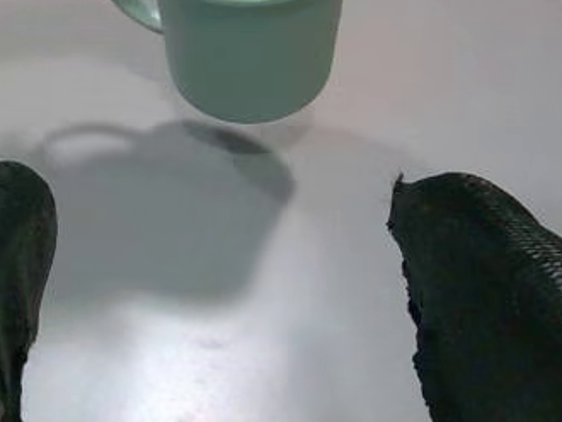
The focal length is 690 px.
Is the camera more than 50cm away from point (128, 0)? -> No
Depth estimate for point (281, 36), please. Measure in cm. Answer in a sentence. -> The camera is separated from point (281, 36) by 26.4cm.
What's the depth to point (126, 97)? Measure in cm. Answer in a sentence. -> Seen from the camera, point (126, 97) lies at a depth of 35.6cm.
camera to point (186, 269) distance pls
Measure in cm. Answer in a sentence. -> The estimated depth of point (186, 269) from the camera is 28.0cm.
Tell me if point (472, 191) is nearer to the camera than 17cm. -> Yes
